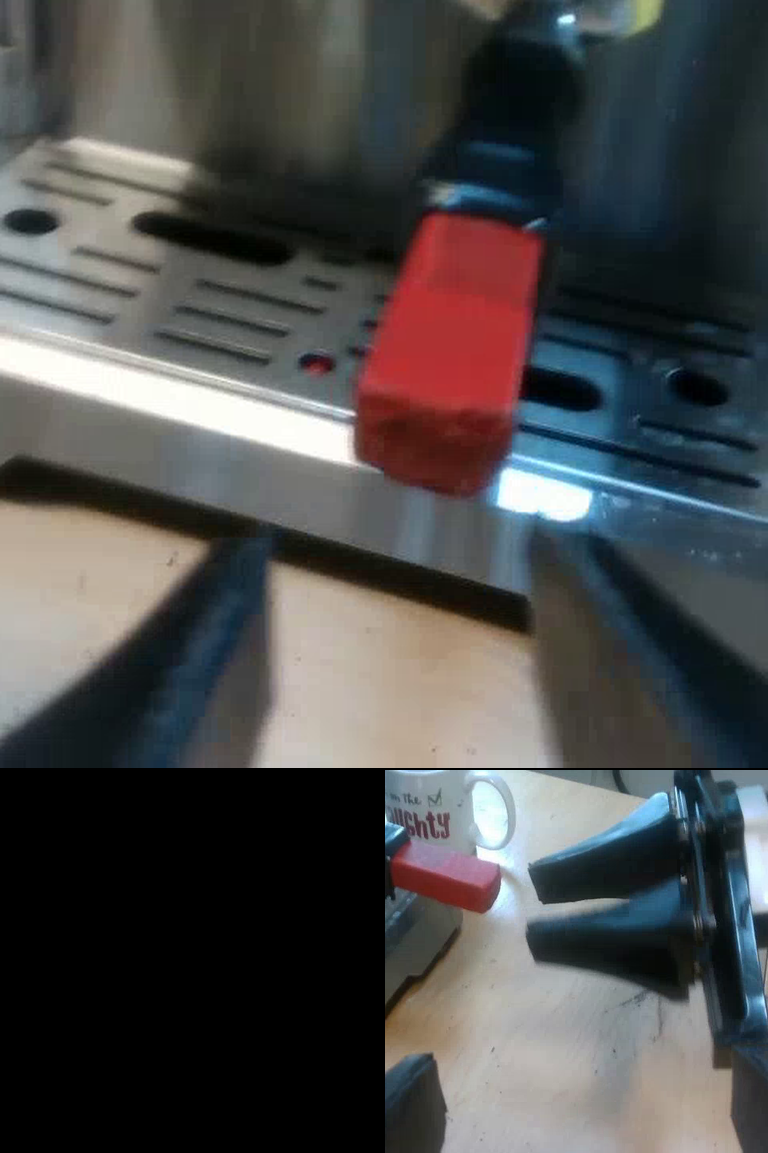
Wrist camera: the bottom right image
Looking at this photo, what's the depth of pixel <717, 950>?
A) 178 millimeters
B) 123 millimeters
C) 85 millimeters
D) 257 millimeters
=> A
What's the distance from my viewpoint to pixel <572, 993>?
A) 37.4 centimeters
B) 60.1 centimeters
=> A
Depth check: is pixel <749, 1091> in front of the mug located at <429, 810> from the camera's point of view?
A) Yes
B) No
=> A
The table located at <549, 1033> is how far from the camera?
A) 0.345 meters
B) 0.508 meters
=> A
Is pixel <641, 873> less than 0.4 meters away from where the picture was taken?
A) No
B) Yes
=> B
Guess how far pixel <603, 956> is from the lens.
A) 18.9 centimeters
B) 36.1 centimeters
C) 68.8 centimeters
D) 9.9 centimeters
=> A
